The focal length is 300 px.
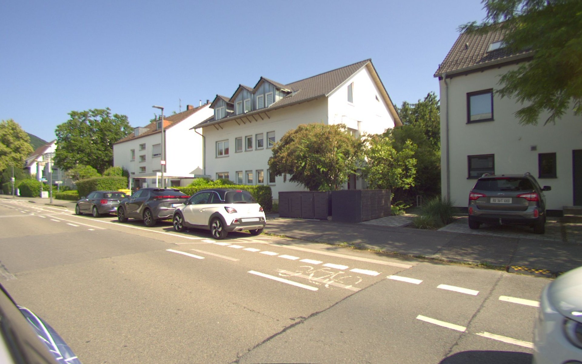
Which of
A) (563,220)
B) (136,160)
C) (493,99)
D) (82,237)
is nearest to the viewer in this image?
(82,237)

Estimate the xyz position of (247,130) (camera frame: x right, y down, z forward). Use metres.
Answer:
(-3.12, -3.94, 24.22)

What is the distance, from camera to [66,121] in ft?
169

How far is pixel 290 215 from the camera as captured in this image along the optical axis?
1248 centimetres

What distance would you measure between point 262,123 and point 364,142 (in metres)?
11.3

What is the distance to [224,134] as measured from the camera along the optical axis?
85.9ft

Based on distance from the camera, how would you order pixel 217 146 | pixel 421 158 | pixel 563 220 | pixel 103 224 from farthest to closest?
1. pixel 217 146
2. pixel 421 158
3. pixel 103 224
4. pixel 563 220

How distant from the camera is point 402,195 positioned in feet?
50.2

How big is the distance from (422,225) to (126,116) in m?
59.6

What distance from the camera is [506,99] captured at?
42.4 ft

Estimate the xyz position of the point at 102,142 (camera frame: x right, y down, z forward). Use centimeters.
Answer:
(-3208, -662, 5289)

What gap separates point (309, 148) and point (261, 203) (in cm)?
386

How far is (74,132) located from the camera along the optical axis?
49284mm

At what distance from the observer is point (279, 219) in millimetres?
11271

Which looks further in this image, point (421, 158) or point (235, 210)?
point (421, 158)

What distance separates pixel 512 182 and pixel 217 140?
22.9m

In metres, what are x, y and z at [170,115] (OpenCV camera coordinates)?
(-15.98, -8.83, 41.71)

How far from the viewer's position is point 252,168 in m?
23.8

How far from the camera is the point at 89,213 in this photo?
15966 mm

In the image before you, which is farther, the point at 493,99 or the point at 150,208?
the point at 493,99

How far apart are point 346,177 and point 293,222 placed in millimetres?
3634

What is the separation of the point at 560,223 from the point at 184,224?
11695 mm

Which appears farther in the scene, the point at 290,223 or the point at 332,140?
the point at 332,140
